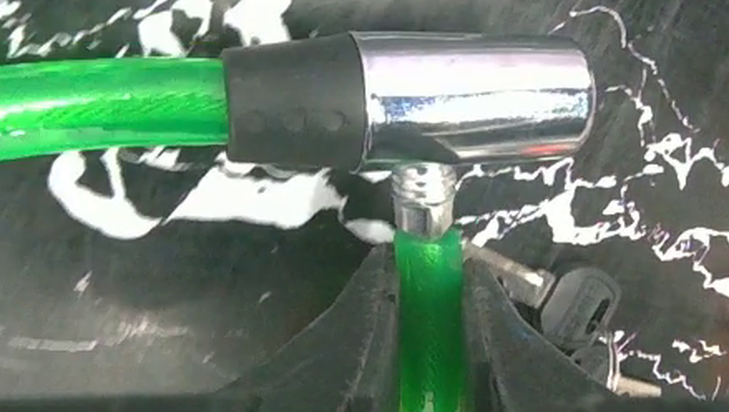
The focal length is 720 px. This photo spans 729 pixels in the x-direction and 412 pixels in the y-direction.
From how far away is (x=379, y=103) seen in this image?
10.3 centimetres

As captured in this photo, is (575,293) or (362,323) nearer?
(362,323)

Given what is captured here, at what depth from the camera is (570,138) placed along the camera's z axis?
0.360 feet

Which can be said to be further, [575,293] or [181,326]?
[575,293]

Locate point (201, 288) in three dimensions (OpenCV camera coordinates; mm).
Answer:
(-30, 16, 141)

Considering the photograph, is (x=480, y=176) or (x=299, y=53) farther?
(x=480, y=176)

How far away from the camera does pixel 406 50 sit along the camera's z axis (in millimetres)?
104

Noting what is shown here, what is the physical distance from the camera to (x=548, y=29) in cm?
14.4

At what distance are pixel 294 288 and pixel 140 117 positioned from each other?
0.181 ft

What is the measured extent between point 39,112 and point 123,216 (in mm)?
30

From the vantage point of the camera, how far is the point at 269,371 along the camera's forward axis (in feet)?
0.287

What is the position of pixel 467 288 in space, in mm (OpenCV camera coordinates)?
(17, 14, 120)

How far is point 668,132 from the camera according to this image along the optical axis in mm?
170

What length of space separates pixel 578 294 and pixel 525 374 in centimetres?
10.5

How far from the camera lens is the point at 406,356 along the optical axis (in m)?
0.124

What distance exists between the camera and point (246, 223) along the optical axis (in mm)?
138

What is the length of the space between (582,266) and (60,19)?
0.418 feet

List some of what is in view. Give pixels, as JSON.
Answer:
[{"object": "green cable", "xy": [429, 344]}]
